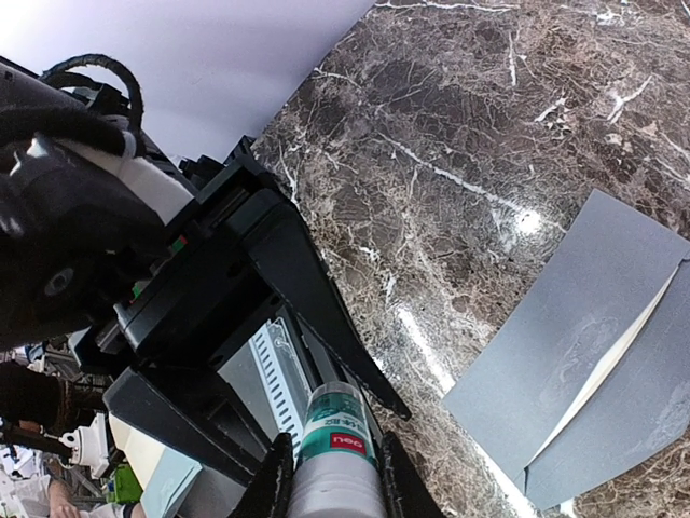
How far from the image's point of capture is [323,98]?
0.544m

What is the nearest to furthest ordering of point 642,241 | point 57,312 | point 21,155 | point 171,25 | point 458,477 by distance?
point 21,155
point 57,312
point 642,241
point 458,477
point 171,25

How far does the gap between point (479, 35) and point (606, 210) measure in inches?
10.75

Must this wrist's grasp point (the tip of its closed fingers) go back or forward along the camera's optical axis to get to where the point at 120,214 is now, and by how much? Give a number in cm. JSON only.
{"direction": "back", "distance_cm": 3.4}

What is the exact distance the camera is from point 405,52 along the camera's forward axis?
447 millimetres

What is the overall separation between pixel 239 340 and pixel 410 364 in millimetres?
205

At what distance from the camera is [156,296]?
0.364 feet

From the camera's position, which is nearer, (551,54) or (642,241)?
(642,241)

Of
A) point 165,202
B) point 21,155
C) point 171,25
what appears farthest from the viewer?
point 171,25

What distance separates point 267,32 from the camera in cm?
55.1

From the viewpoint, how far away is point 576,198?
256mm

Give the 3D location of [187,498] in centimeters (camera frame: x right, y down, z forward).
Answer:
(-24.5, 39.4, 49.2)

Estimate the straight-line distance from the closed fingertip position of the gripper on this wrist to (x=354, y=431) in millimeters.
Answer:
7

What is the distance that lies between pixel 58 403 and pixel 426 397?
2567 millimetres

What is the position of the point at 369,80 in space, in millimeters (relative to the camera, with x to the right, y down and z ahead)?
(48, -254, 481)

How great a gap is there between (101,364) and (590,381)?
0.284m

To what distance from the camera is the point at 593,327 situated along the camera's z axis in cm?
21.7

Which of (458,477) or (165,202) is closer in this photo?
(165,202)

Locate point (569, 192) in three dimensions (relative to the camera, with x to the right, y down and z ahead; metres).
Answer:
(0.195, -0.056, 0.261)

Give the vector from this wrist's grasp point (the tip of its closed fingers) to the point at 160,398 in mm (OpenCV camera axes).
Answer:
(-55, -9, 8)

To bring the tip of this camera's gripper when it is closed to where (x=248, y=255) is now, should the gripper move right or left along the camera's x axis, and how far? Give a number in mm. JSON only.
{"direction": "left", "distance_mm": 27}

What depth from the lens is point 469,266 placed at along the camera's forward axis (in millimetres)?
309

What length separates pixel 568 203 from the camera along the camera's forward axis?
260 mm

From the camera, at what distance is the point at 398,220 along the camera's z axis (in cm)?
37.8

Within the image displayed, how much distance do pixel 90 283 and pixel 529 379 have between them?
275mm

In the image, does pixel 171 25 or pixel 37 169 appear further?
pixel 171 25

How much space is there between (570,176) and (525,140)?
0.193 ft
